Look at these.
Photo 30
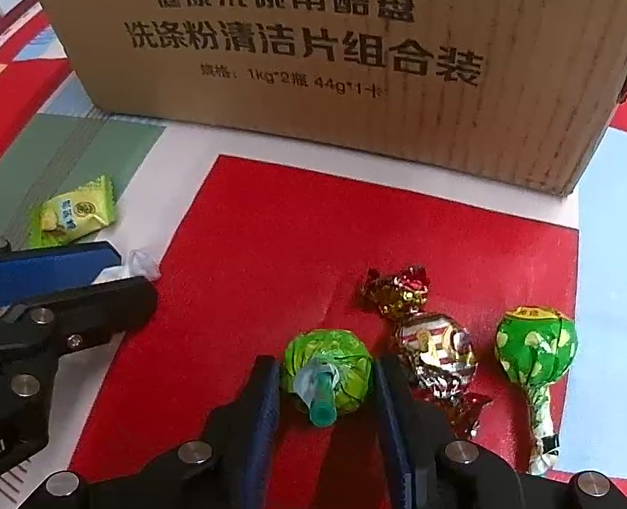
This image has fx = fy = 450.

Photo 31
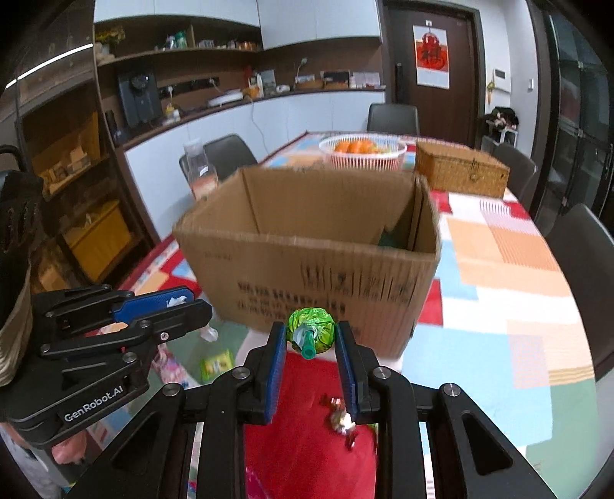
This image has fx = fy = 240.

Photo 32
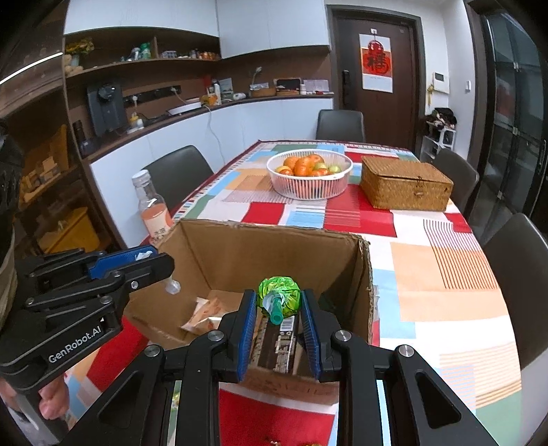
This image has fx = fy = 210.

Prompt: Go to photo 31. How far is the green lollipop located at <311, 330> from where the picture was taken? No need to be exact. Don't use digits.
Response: eleven centimetres

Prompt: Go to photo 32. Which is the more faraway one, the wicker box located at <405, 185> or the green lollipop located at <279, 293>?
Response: the wicker box

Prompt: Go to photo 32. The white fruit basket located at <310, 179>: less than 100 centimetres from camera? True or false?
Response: true

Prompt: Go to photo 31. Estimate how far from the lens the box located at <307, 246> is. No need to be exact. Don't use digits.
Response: fifteen centimetres

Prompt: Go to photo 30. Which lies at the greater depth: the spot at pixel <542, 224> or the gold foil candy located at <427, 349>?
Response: the spot at pixel <542, 224>

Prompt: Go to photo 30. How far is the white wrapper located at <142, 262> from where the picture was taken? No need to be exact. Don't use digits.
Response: sixteen centimetres

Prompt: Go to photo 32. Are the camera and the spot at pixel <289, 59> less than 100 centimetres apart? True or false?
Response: false

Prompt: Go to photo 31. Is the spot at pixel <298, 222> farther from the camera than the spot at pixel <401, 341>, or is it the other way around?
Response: the spot at pixel <298, 222>

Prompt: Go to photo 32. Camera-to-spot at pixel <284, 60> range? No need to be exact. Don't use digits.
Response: one hundred seventy-one centimetres

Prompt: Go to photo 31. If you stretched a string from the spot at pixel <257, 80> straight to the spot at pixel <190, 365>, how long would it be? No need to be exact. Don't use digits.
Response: one hundred ninety-eight centimetres

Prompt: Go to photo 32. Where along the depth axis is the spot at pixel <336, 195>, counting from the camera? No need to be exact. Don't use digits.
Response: fifty-seven centimetres

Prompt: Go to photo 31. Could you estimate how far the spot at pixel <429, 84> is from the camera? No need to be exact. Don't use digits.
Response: one hundred fifty-six centimetres

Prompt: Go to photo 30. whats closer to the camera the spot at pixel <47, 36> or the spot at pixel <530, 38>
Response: the spot at pixel <530, 38>

